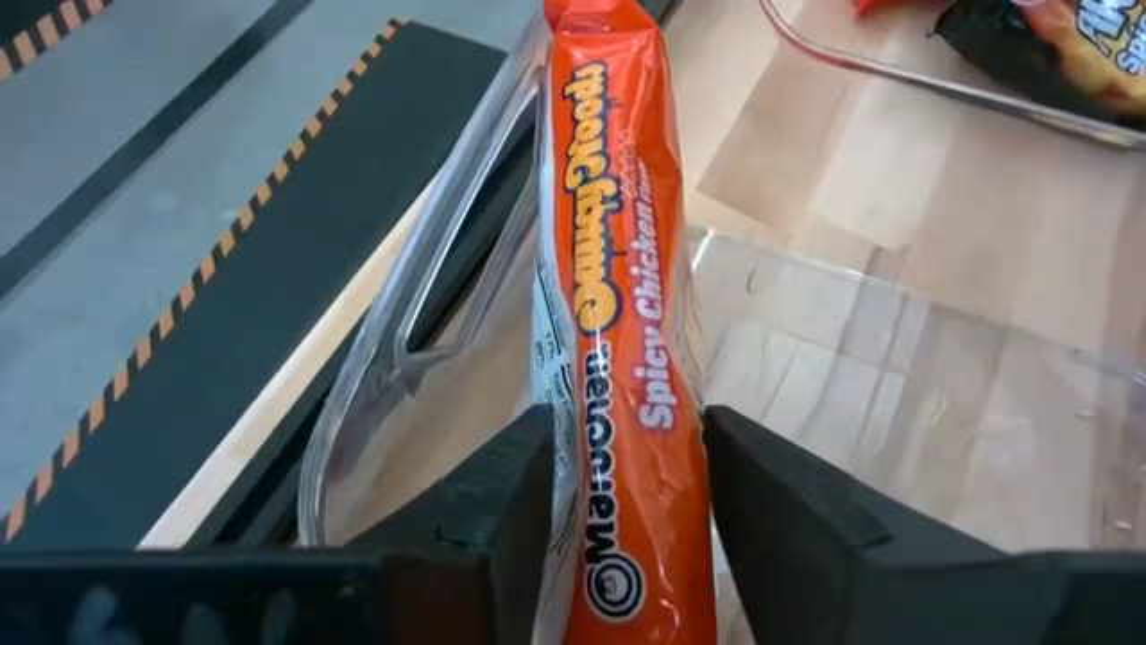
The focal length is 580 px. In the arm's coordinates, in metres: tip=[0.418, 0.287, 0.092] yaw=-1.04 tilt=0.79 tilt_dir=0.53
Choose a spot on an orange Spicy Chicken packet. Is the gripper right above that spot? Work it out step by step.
Orange Spicy Chicken packet: pixel (609, 341)
Spot straight below the gripper: (631, 429)
Gap right in the image ~ -0.005 m
Gap up in the image ~ 0.010 m
Image right, in the arm's axes = (cos(yaw), sin(yaw)) = (cos(-1.04), sin(-1.04)) = (0.506, -0.862)
Image up, in the arm's axes = (-sin(yaw), cos(yaw)) = (0.862, 0.506)
Move = gap right * image right + gap up * image up = -0.005 * (0.506, -0.862) + 0.010 * (0.862, 0.506) = (0.006, 0.009) m
Target = tip + move = (0.418, 0.287) + (0.006, 0.009) = (0.424, 0.296) m
Length of the move = sqrt(0.006**2 + 0.009**2) = 0.011 m
Lined up (within 0.02 m)? 0.011 < 0.02, so yes
